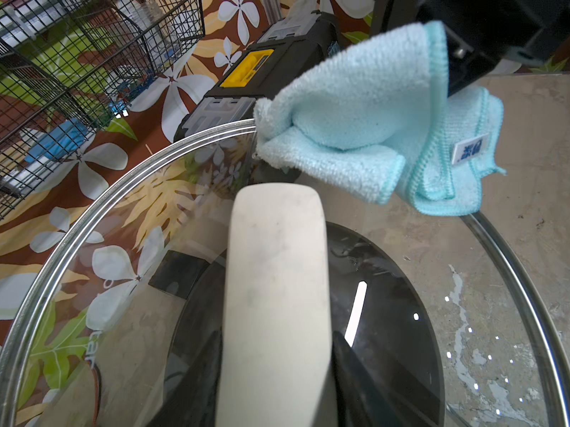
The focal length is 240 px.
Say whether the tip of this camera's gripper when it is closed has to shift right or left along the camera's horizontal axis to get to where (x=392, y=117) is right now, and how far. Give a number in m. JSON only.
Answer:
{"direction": "right", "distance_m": 0.054}

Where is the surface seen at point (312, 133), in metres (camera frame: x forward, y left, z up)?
(0.138, -0.016, 0.043)

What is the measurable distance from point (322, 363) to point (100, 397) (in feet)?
1.713

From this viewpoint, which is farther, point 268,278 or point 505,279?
point 505,279

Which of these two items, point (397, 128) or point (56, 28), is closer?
point (397, 128)

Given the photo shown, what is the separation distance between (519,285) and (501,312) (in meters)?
0.224

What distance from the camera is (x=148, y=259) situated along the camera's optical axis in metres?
0.554

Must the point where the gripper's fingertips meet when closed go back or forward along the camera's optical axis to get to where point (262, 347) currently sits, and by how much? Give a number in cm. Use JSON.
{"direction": "back", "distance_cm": 1.8}

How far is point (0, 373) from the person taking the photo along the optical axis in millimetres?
124

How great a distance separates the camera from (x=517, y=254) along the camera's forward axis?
32.8 centimetres

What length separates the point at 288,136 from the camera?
0.145 m

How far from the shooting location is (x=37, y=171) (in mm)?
260

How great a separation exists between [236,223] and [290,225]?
21mm

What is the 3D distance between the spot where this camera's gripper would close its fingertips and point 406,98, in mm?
111

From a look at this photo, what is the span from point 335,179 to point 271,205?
0.047m

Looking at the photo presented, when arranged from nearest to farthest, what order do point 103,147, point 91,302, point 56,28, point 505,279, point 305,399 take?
point 305,399 < point 505,279 < point 56,28 < point 103,147 < point 91,302

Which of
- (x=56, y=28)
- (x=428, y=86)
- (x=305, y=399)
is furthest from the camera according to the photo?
(x=56, y=28)

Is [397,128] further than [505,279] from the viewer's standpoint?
No

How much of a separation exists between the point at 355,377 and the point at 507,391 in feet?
1.035

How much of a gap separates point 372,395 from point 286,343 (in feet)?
0.090

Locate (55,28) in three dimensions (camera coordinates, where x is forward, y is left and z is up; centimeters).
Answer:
(33.9, 33.9, 25.6)

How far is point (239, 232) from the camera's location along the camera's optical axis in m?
0.093

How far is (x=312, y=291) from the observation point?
86 millimetres

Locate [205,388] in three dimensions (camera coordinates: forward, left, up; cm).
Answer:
(6.8, 2.3, -4.7)

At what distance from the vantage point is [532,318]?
13.0 centimetres

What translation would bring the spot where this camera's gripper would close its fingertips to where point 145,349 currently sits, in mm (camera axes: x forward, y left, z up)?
(328, 248, -178)

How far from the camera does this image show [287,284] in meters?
0.086
